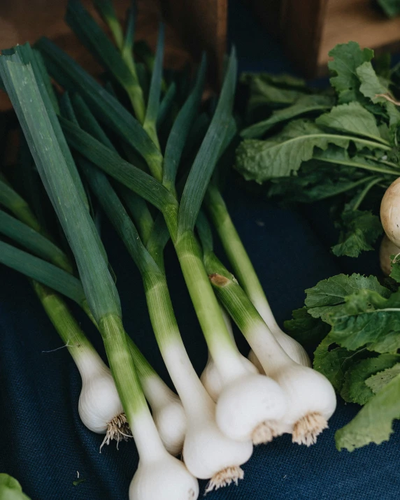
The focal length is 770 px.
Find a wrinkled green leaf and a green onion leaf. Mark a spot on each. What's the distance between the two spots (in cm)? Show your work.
Wrinkled green leaf: pixel (282, 150), depth ~ 69.6 cm
Green onion leaf: pixel (208, 152), depth ~ 65.2 cm
Offset in the image plane ~ 6.9 cm
Depth offset = 69.6 - 65.2 = 4.4 cm
Distance = sqrt(offset in the image plane**2 + depth offset**2) = sqrt(6.9**2 + 4.4**2) = 8.2 cm
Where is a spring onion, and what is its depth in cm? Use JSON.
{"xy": [171, 347], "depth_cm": 57.8}
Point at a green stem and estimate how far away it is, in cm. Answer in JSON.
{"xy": [237, 251], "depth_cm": 65.6}
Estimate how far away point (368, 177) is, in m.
0.71
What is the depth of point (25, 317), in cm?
68.8
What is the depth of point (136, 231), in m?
0.63
